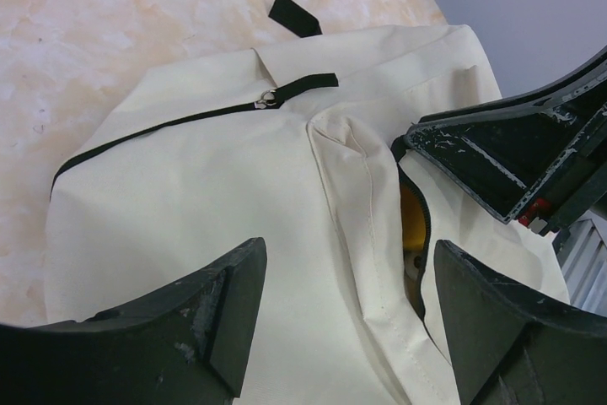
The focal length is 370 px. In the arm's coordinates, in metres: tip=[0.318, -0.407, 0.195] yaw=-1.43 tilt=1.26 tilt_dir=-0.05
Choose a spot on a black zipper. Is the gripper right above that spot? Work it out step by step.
Black zipper: at (273, 97)
Going straight down, the gripper lands at: (236, 288)
Error right in the picture ≈ -0.010 m, ignoring height (the point only appears right of the landing spot because of the viewpoint)
Error up in the picture ≈ 0.122 m
Picture right, in the arm's axes = (cos(yaw), sin(yaw)) = (cos(-1.43), sin(-1.43)) = (0.140, -0.990)
Picture up, in the arm's axes = (-sin(yaw), cos(yaw)) = (0.990, 0.140)
Move = error right × picture right + error up × picture up = -0.010 × (0.140, -0.990) + 0.122 × (0.990, 0.140) = (0.119, 0.027) m
Goal = tip + move = (0.318, -0.407) + (0.119, 0.027) = (0.437, -0.380) m
Length of the move = √(0.119² + 0.027²) = 0.122 m
Lined up (within 0.02 m)? 0.122 ≥ 0.02, so no
